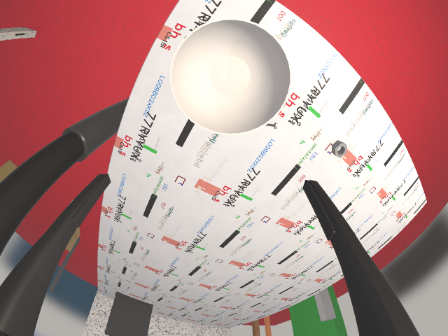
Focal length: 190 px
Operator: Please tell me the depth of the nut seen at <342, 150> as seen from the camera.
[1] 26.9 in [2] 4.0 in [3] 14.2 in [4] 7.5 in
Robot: [3]
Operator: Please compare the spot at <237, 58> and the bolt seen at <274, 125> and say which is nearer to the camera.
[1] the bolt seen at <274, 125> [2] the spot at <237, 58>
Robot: [2]
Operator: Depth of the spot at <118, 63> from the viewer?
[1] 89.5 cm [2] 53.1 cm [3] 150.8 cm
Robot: [1]
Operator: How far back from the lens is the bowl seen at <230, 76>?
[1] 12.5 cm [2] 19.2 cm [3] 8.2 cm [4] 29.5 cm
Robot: [4]
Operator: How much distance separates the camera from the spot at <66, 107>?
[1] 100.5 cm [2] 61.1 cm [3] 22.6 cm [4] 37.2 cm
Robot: [1]
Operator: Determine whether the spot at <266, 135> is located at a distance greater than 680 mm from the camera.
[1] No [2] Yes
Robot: [1]
